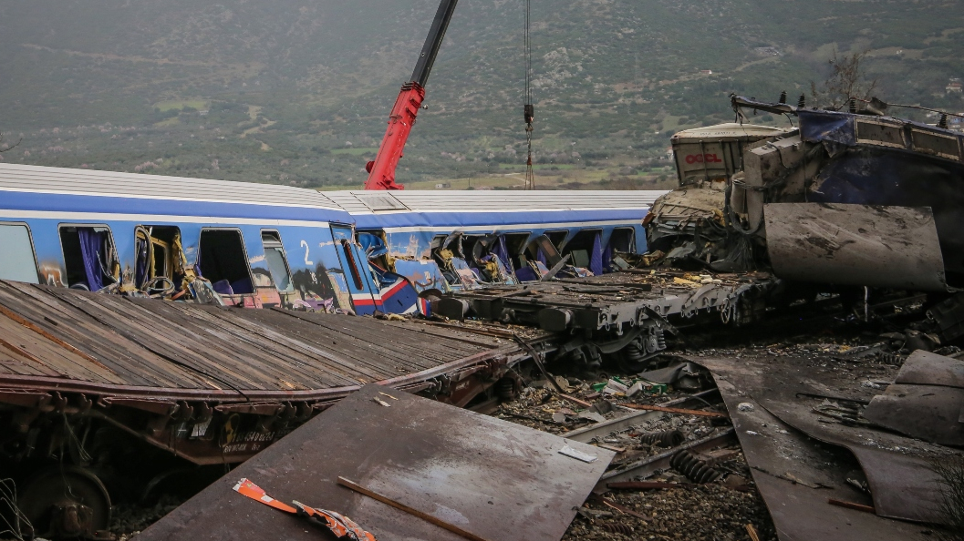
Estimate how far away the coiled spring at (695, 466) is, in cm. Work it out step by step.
Endpoints: (673, 454), (712, 481)
Actual size ≈ 38.7 cm
Size in the image = √((712 − 673)² + (481 − 454)²) = 47 px
Focal length ≈ 850 px
Distance = focal length × actual size / size in the image = 850 × 38.7 / 47 = 699.9 cm
